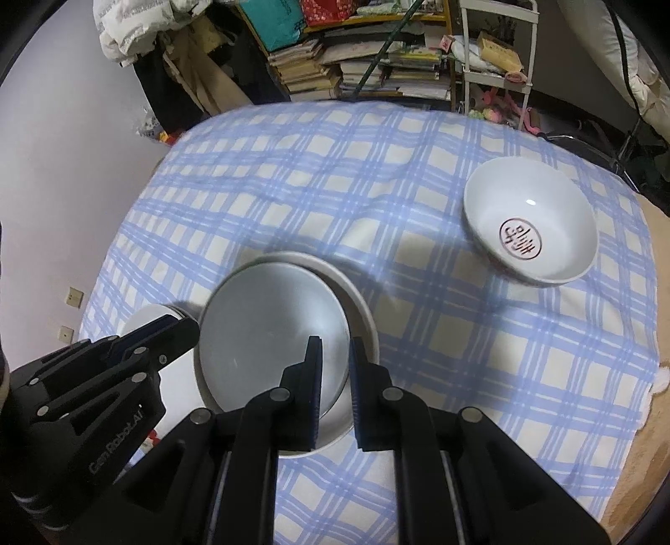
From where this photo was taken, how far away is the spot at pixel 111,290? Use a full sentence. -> Looking through the camera, the spot at pixel 111,290 is about 13.4 in away.
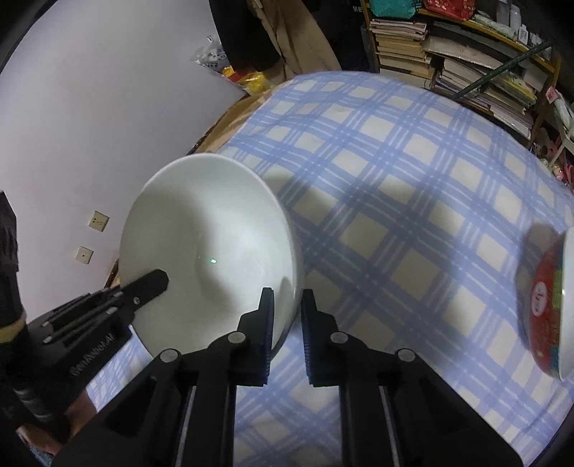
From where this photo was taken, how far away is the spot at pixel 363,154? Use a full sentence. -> Looking through the camera, the spot at pixel 363,154 is about 7.4 in away.
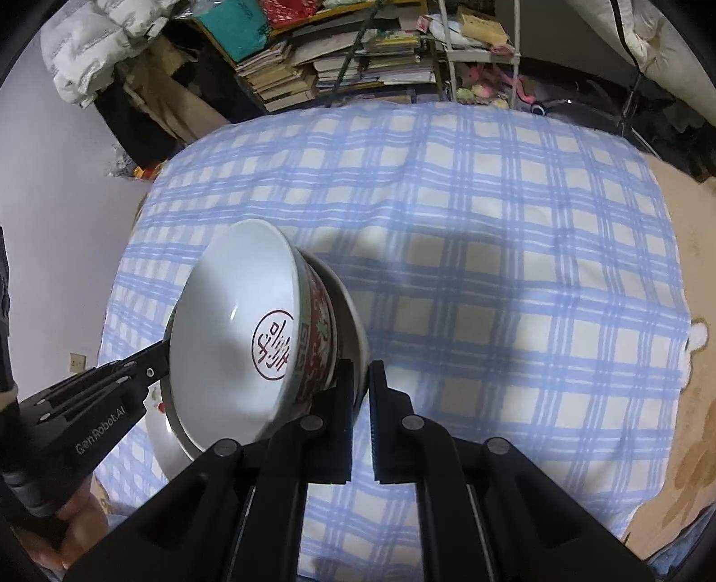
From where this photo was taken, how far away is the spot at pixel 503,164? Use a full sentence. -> Looking through the camera, the spot at pixel 503,164 is about 9.1 in away.
